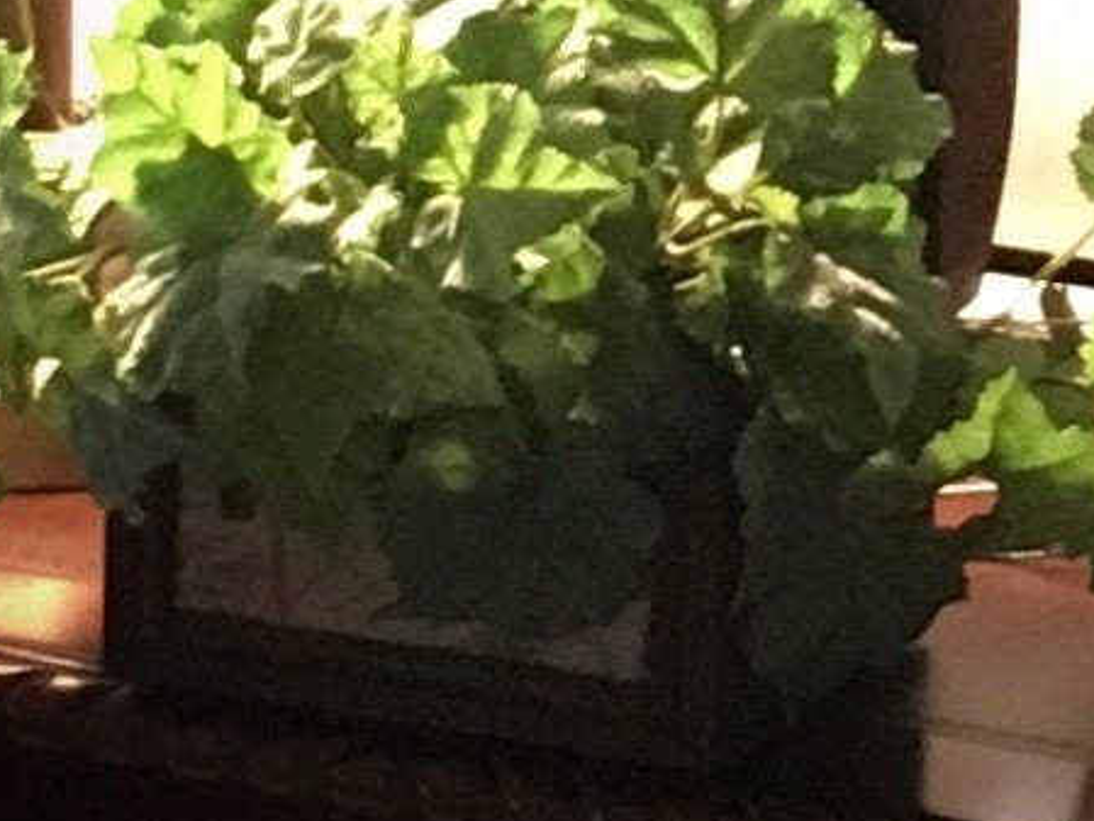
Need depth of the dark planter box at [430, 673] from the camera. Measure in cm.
161 centimeters
